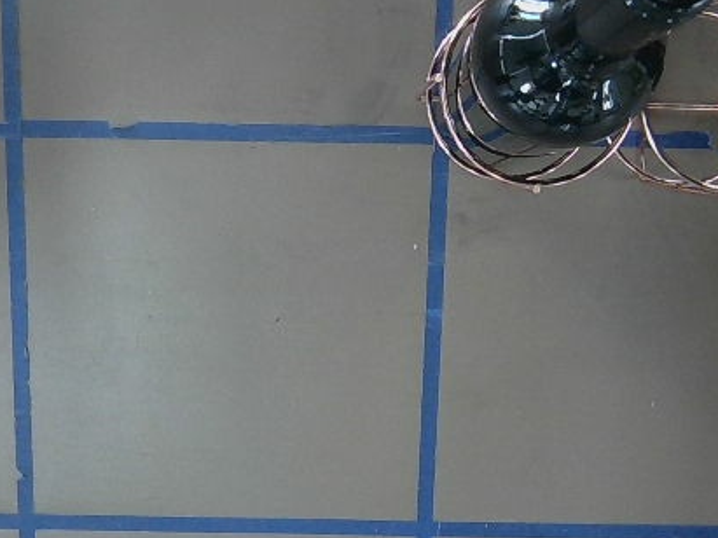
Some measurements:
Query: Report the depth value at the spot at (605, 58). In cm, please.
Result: 26.3
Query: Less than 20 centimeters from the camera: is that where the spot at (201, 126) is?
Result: no
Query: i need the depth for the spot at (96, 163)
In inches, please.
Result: 18.2
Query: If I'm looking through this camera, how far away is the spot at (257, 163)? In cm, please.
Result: 46.2
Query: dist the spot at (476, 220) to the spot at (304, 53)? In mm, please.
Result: 136
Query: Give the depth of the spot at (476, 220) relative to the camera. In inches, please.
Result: 18.4
